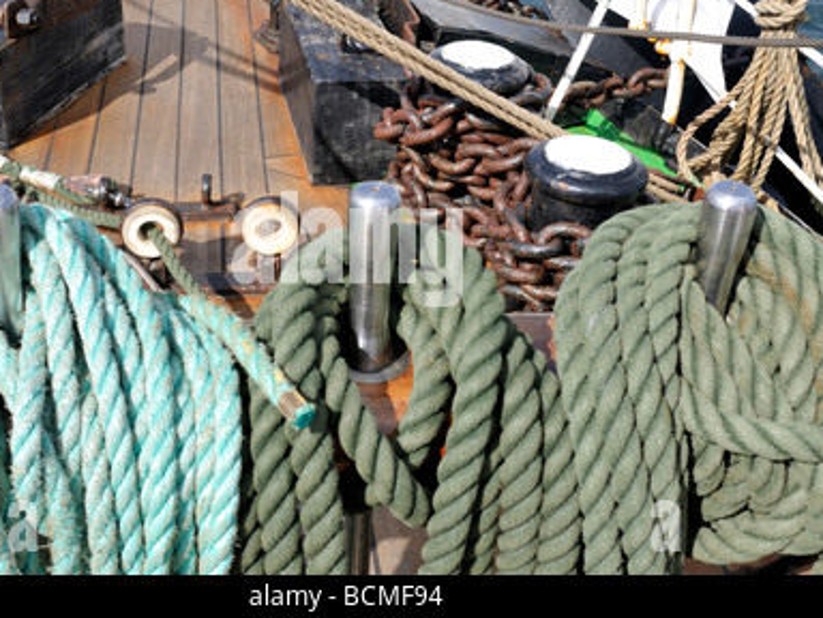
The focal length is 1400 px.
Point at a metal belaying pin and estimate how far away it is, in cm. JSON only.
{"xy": [371, 318], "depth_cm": 130.8}
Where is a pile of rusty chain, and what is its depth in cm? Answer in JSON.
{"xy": [479, 189], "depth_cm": 193.3}
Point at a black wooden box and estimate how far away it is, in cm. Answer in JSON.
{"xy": [22, 54], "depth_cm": 216.3}
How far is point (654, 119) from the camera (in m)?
2.387
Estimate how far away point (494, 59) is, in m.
2.004
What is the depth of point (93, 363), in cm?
122.7
